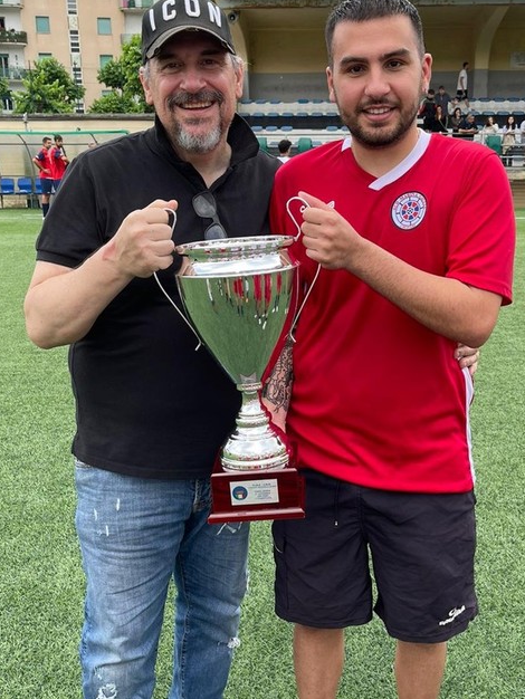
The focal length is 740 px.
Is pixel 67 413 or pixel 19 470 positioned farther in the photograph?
pixel 67 413

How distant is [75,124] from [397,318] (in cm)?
2416

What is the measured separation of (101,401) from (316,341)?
535mm

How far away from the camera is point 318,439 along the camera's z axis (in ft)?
6.01

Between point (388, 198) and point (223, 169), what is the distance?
0.40 m

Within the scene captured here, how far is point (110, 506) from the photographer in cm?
170

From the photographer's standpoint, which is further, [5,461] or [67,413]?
[67,413]

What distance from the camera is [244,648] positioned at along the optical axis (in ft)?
8.50

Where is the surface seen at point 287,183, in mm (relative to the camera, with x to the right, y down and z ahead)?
(62, -408, 1815)

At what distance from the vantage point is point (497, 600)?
9.13ft

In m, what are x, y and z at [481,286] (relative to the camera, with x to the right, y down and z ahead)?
(0.48, -0.14, 1.58)

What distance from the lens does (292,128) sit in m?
25.5

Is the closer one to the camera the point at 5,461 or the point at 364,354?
the point at 364,354

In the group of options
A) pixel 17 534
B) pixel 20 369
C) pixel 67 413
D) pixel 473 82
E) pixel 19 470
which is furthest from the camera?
pixel 473 82

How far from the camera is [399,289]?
152 centimetres

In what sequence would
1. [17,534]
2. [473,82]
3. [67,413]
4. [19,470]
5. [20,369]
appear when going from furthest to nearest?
1. [473,82]
2. [20,369]
3. [67,413]
4. [19,470]
5. [17,534]

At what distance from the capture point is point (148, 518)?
1.71 metres

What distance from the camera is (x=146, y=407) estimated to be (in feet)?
5.57

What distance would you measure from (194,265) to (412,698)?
1.27 m

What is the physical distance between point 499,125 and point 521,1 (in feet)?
13.4

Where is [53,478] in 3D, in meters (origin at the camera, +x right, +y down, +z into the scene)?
(-1.11, 0.69, 3.95)

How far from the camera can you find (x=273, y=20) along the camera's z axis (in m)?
27.7

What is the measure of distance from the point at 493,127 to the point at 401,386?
23.5 m
